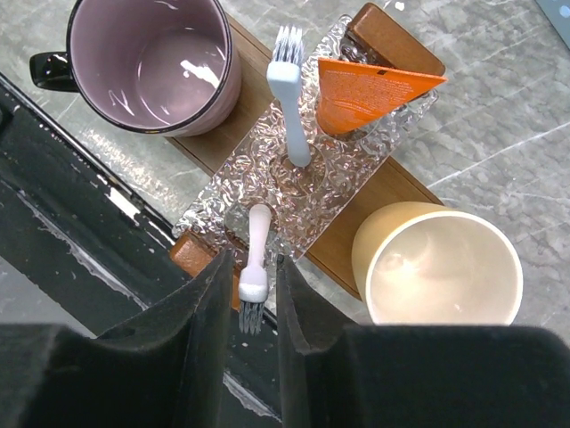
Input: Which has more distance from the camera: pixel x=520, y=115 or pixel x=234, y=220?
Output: pixel x=520, y=115
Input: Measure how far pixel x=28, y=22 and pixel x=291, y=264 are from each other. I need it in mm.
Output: 329 millimetres
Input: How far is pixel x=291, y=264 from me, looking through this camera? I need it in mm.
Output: 128 millimetres
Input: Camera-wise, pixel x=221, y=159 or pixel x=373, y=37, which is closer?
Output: pixel x=373, y=37
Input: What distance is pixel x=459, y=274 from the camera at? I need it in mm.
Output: 242 millimetres
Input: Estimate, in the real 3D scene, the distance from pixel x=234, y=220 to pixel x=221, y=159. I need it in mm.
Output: 73 millimetres
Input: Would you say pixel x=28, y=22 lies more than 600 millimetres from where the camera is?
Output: no
